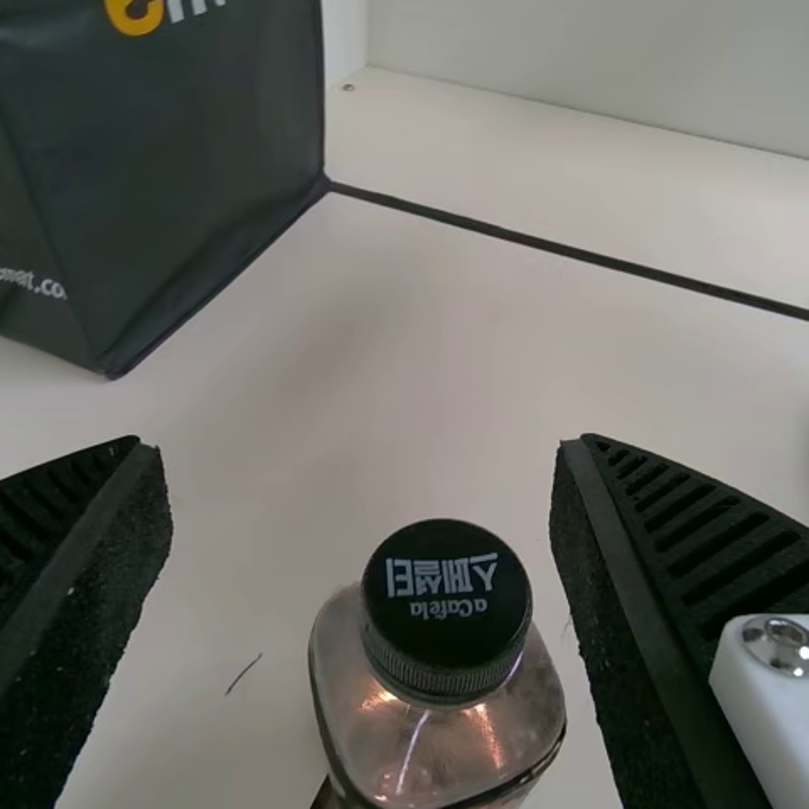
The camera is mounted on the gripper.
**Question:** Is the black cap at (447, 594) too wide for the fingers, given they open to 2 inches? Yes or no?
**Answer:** no

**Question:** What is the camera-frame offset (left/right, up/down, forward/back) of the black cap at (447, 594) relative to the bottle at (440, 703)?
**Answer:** 0.1 inches right; 1.0 inches up; 0.0 inches forward

